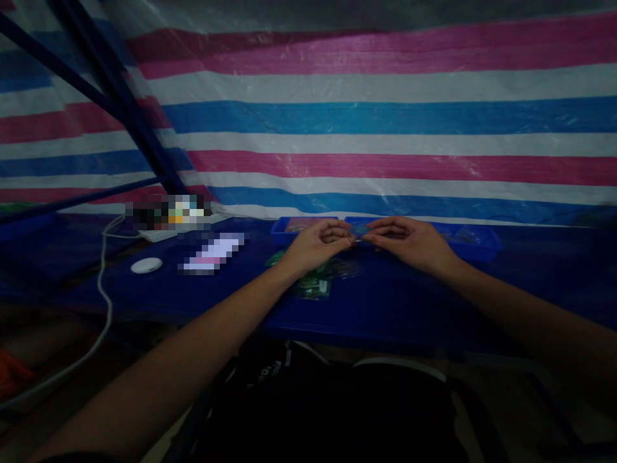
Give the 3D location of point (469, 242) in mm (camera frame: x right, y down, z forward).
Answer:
(324, 28, 398)

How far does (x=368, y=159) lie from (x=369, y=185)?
0.268 ft

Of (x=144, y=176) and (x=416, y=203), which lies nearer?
(x=416, y=203)

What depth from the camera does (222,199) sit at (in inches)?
26.94

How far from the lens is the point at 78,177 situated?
74.4cm

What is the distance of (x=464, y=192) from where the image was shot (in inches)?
20.13

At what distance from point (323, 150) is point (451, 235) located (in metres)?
0.383

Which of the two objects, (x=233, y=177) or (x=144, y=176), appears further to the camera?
(x=144, y=176)

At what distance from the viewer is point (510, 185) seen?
1.597ft

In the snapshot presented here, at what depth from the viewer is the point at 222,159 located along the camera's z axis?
1.942 ft

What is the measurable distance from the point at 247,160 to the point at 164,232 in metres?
0.329

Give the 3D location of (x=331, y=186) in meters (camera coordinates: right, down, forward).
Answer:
(0.061, -0.156, 0.550)

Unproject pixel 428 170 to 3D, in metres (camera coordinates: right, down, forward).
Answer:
(0.296, -0.201, 0.501)

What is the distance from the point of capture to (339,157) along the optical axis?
51.0 cm

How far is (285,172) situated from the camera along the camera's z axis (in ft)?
1.775

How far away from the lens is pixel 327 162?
1.707 ft

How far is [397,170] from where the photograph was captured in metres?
0.513

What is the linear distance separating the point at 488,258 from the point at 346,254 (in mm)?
258

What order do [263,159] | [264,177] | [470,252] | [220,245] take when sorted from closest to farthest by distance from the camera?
[470,252] < [220,245] < [263,159] < [264,177]

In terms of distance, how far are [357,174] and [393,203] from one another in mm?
141

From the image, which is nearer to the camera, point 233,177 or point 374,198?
point 374,198

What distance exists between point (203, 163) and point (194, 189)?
104mm

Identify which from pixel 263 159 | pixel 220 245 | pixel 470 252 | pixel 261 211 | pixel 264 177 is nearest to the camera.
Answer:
pixel 470 252
